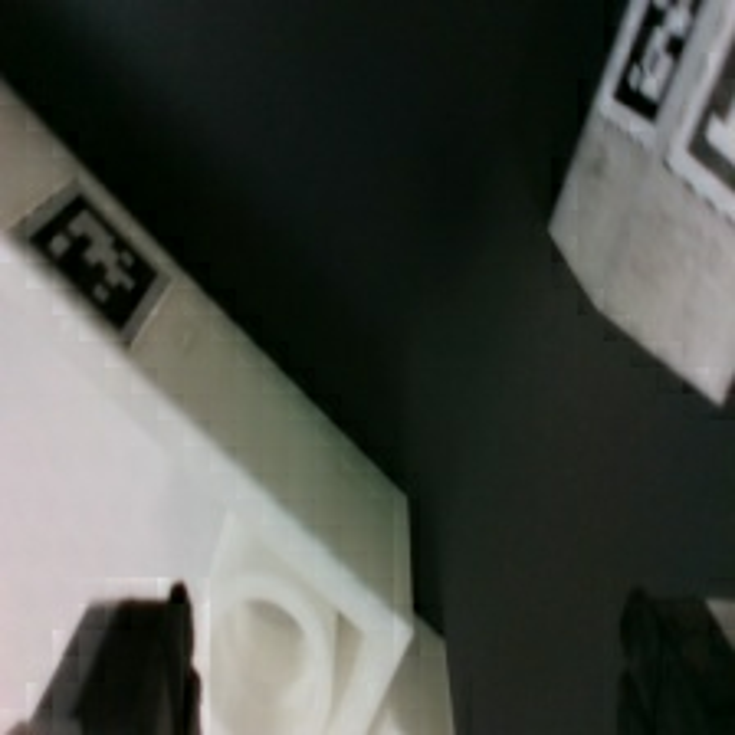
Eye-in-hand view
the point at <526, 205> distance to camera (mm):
125
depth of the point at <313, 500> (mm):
115
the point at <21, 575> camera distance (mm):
147
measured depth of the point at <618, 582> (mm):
151
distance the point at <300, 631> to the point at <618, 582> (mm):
92
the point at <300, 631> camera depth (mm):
134
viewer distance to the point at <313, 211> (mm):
125
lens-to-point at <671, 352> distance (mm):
99
